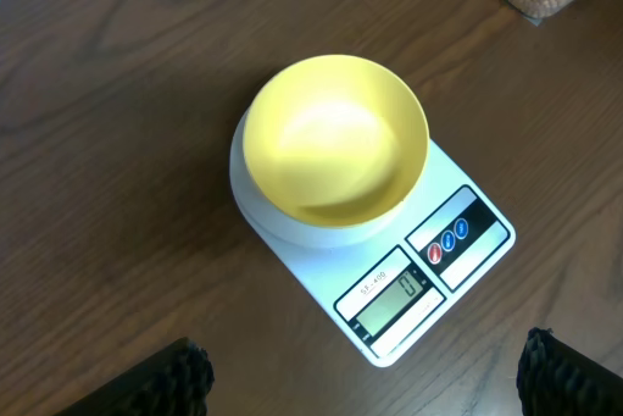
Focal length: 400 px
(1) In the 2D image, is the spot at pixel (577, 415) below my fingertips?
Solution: yes
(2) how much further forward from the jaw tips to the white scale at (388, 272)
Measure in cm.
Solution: about 17.9 cm
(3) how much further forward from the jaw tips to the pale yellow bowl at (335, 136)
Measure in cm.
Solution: about 22.4 cm
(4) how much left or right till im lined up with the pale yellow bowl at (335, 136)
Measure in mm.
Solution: 22 mm to the left
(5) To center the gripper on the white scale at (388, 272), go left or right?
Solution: right
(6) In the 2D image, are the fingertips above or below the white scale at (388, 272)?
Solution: below
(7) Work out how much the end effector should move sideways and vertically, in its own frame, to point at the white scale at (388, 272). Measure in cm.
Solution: 1.8 cm to the right, then 9.4 cm down
